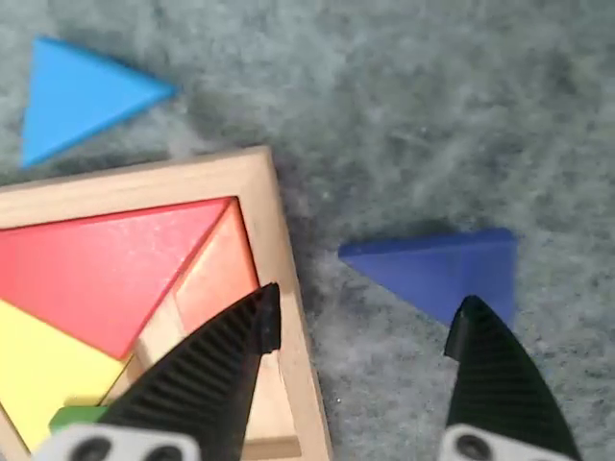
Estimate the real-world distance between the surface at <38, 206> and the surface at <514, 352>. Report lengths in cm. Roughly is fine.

13 centimeters

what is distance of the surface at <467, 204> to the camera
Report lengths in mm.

124 millimeters

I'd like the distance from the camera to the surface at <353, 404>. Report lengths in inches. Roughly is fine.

6 inches

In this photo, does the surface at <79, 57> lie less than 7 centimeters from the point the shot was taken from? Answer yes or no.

no

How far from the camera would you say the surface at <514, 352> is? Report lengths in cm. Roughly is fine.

10 centimeters

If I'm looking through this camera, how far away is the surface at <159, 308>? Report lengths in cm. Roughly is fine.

14 centimeters

